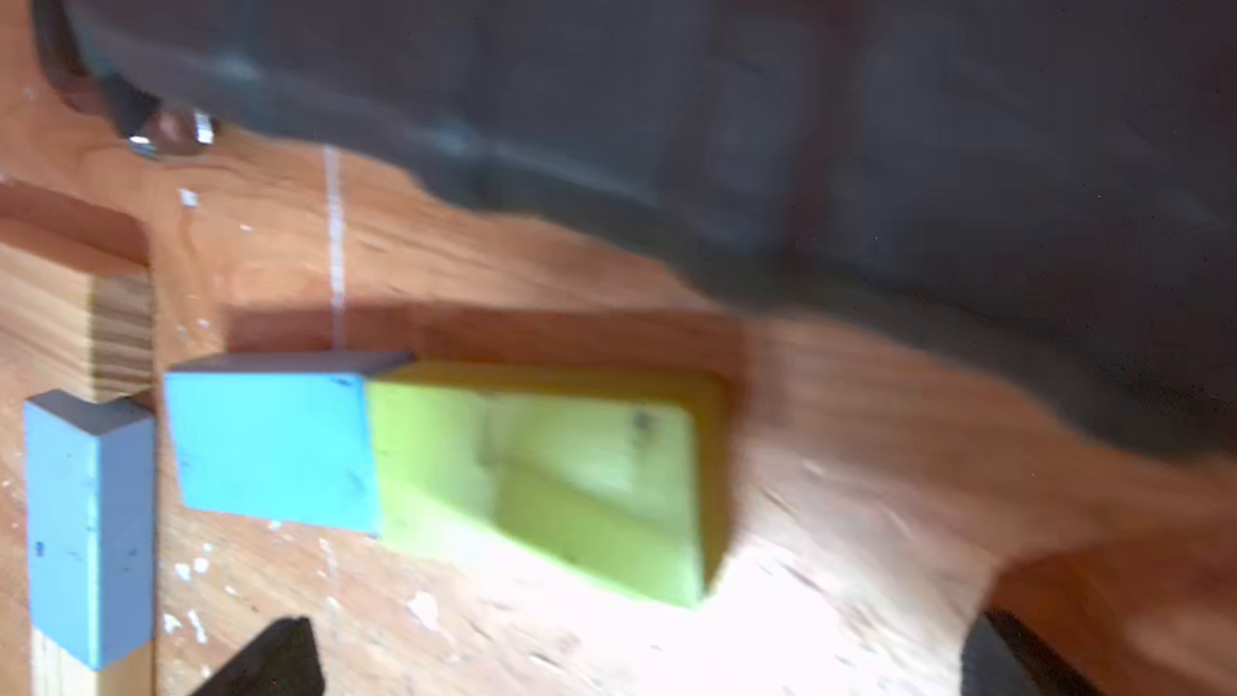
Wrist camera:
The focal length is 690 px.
**I need the width of the blue block located at (89, 445).**
roughly 32 millimetres

**The blue block located at (89, 445) length?**
roughly 64 millimetres

**Nearer to camera: the blue block located at (89, 445), or the small lime-green wooden block located at (565, 466)?**
the small lime-green wooden block

**Please estimate how far the small lime-green wooden block located at (565, 466) lies from the wood block located at (55, 305).**
roughly 139 millimetres

